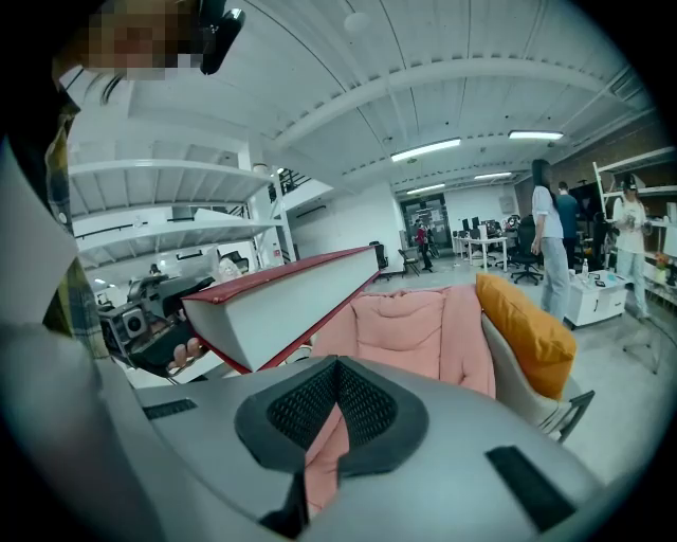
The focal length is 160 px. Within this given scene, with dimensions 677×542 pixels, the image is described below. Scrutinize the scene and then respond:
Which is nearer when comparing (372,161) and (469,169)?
(372,161)

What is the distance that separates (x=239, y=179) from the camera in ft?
3.564

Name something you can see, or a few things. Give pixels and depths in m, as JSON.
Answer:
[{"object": "pink seat", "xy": [424, 327], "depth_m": 0.539}]

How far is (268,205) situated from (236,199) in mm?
358

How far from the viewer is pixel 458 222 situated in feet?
14.762

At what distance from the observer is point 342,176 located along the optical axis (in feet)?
12.065

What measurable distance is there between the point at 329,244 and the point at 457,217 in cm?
446.6

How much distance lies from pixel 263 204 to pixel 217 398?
1.954 metres

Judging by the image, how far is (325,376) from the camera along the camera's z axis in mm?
94

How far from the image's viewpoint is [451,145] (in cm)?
188.1

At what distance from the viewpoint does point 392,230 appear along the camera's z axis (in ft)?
14.626

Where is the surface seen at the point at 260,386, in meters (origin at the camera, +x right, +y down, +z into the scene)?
(-0.040, 0.057, 0.068)

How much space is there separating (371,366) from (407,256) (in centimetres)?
475.6

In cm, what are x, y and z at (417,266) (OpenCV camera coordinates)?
(221.0, -26.8, 427.1)

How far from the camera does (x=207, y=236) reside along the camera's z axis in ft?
3.331

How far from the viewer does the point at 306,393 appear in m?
0.077

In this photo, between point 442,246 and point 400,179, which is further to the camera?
point 442,246

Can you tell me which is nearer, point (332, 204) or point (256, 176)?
point (256, 176)
